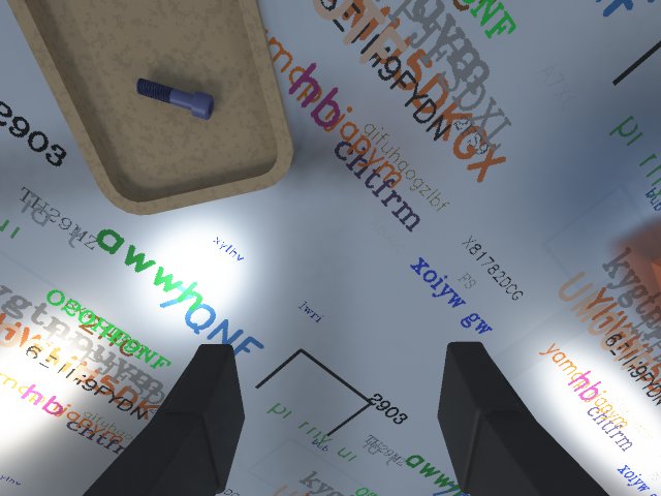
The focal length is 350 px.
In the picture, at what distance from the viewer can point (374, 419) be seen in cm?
27.8

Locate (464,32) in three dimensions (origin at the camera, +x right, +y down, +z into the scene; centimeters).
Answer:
(6.7, -10.8, 17.4)

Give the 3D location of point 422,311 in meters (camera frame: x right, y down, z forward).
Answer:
(0.064, 0.044, 0.239)

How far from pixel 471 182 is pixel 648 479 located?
34.9 cm

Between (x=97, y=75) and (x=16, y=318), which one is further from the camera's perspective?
(x=16, y=318)

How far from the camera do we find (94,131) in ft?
0.594

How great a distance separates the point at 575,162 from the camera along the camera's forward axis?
20.2cm

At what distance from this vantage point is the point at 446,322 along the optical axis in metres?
0.243

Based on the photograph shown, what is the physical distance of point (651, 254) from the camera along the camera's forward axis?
0.746 ft

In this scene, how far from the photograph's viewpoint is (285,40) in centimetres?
17.3

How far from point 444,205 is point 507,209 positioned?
1.55 inches

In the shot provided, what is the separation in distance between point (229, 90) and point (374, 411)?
24.7cm

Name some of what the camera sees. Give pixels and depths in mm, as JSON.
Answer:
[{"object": "tray", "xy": [157, 134], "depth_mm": 185}, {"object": "bolt", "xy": [178, 97], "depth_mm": 170}]

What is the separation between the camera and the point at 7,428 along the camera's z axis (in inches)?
10.57

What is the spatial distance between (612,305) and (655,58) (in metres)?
0.154

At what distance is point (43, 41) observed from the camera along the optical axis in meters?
0.159

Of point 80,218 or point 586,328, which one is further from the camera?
point 586,328

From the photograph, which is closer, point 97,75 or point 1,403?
point 97,75
